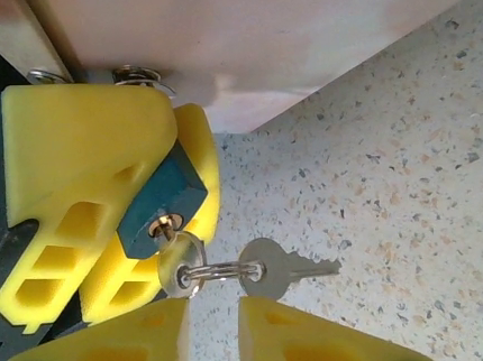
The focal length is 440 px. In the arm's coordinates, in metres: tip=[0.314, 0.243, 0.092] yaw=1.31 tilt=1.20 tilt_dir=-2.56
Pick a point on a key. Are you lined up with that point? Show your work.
Key: pixel (171, 268)
Where the gripper would land if it went straight down: (458, 296)
Offset right in the picture ≈ -0.008 m
Offset up in the picture ≈ 0.010 m
Picture right, in the arm's axes = (cos(yaw), sin(yaw)) = (cos(1.31), sin(1.31)) = (0.258, 0.966)
Picture up, in the arm's axes = (-sin(yaw), cos(yaw)) = (-0.966, 0.258)
Move = offset right × picture right + offset up × picture up = -0.008 × (0.258, 0.966) + 0.010 × (-0.966, 0.258) = (-0.012, -0.005) m
Goal = tip + move = (0.314, 0.243) + (-0.012, -0.005) = (0.302, 0.238) m
Length of the move = √((-0.012)² + (-0.005)²) = 0.013 m
Lined up (within 0.02 m)? 0.013 < 0.02, so yes
